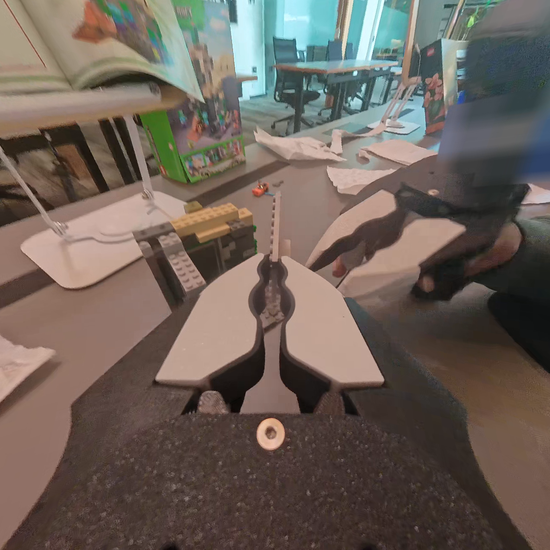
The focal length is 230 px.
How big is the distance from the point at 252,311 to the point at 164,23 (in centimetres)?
40.4

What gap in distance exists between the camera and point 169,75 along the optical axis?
0.276 metres

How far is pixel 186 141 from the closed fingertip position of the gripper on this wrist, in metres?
0.430

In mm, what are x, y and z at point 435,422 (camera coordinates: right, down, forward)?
(38, 35, 55)

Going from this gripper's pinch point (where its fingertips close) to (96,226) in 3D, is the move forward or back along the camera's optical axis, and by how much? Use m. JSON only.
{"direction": "forward", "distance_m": 0.219}

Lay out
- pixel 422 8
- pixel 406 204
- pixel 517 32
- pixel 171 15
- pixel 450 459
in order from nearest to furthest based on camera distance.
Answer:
1. pixel 450 459
2. pixel 517 32
3. pixel 406 204
4. pixel 171 15
5. pixel 422 8

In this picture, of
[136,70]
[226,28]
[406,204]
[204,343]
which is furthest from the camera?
[226,28]

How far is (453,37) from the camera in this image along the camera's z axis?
366.9 centimetres

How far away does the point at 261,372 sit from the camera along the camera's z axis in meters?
0.078

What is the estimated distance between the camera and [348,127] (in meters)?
0.935

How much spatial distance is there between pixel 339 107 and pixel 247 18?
2.891 metres

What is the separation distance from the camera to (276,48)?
294.2cm

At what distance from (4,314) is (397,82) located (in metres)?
6.425

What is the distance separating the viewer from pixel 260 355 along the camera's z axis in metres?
0.075

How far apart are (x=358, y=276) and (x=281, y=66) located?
11.440 ft

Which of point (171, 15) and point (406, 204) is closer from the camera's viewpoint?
point (406, 204)

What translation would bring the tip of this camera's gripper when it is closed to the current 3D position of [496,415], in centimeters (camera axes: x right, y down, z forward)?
(18.5, 12.6, 4.8)

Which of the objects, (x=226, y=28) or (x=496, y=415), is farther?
(x=226, y=28)

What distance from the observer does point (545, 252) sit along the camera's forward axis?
0.653ft

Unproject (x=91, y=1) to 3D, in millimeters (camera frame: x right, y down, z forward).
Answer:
(-174, -259, 219)

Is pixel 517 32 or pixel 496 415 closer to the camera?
pixel 517 32

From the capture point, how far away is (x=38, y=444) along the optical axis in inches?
6.76

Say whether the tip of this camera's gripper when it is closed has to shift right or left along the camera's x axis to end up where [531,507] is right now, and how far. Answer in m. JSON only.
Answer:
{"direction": "right", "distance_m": 0.171}

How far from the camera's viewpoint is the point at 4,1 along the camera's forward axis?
0.656 ft

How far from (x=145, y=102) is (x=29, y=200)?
7.033 feet

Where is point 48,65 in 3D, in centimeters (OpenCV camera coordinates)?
(-21.9, -20.3, 22.3)

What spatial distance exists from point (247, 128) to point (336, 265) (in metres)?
4.067
